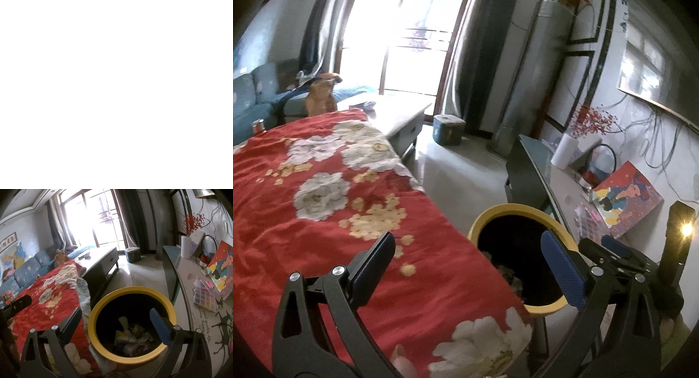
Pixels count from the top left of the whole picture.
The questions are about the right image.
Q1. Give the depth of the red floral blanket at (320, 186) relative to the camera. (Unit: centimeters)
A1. roughly 22.5 centimeters

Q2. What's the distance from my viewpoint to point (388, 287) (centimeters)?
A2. roughly 15.6 centimeters

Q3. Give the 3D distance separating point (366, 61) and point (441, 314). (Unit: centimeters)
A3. roughly 264.0 centimeters

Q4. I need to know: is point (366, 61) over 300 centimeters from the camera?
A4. no

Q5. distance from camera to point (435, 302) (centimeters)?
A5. roughly 15.6 centimeters

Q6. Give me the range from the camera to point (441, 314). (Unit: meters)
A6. roughly 0.144 meters

